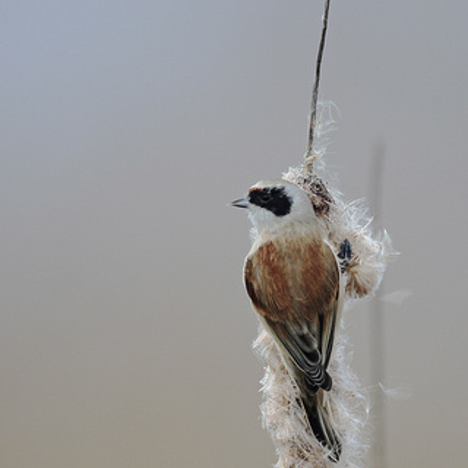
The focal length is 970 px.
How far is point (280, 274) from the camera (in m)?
0.34
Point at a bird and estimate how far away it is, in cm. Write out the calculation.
Pixel: (297, 293)
Endpoints: (274, 182), (332, 459)
Size in the image = sqrt((332 - 274)^2 + (459 - 182)^2) = 283 px
Real size ≈ 10.0 cm
Depth = focal length * real size / size in the image = 970 * 10.0 / 283 = 34.3 cm
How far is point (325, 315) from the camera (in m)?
0.34
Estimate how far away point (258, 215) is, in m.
0.35
